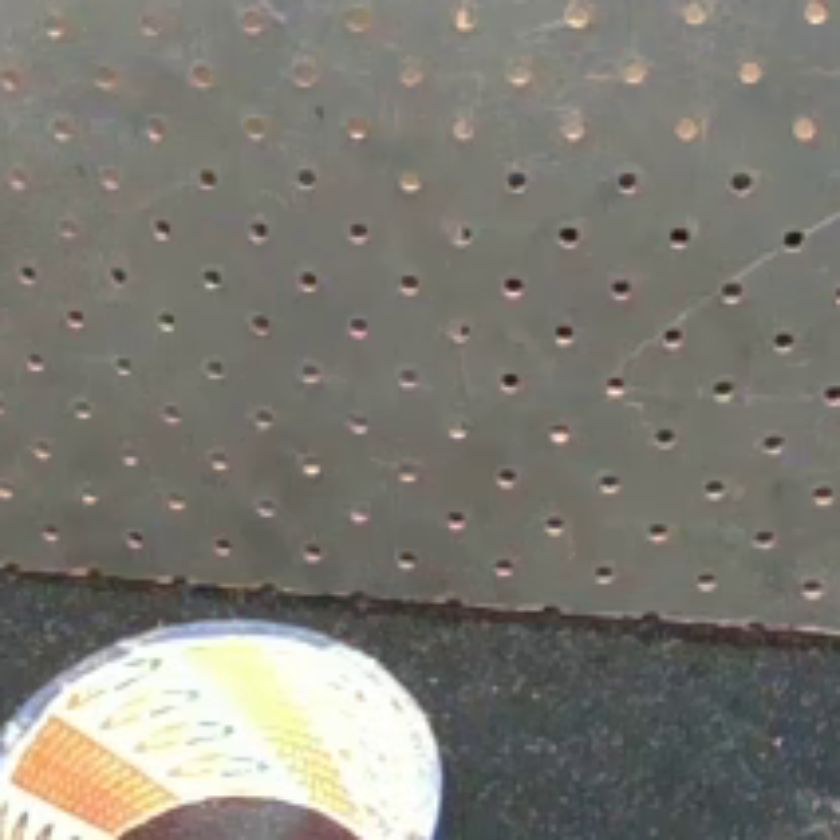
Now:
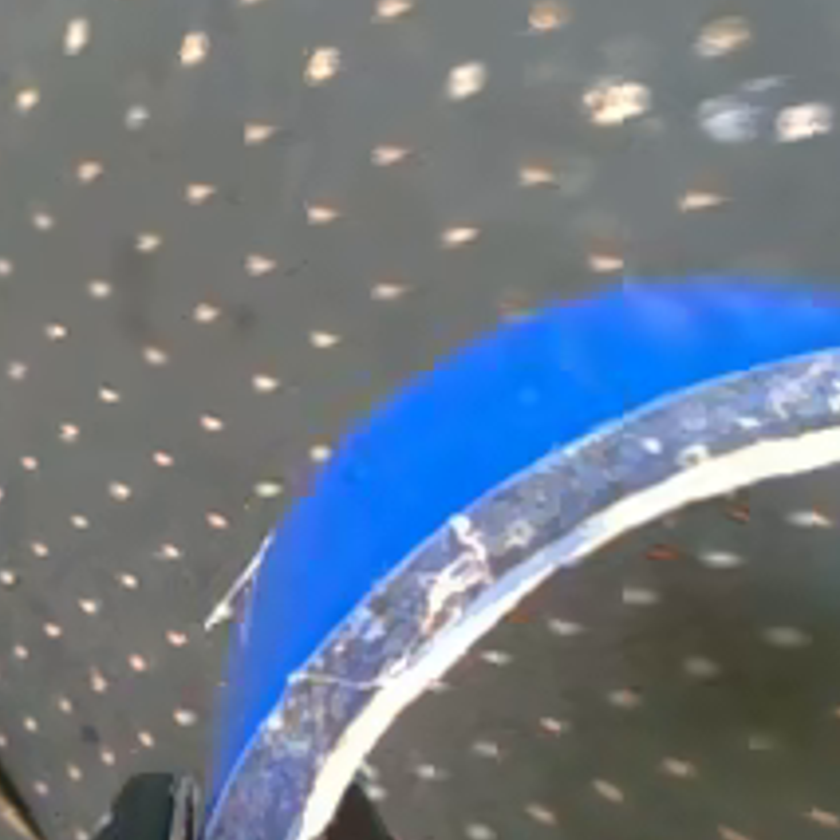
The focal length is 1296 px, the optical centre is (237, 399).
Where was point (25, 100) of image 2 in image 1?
out of view
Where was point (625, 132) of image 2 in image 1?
out of view
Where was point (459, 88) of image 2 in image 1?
out of view
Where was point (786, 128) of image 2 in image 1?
out of view
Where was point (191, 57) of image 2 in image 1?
out of view
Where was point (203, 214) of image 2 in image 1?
out of view
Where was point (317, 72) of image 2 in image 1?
out of view
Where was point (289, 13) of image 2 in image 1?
out of view
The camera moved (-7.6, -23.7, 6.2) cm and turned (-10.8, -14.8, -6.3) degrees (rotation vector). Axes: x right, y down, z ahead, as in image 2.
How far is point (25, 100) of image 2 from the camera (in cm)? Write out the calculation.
Match in image 1: out of view, so can't triangulate
Depth by eye ≈ 26.2 cm
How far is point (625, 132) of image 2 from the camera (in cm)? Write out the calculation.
Match in image 1: out of view, so can't triangulate
Depth by eye ≈ 20.4 cm
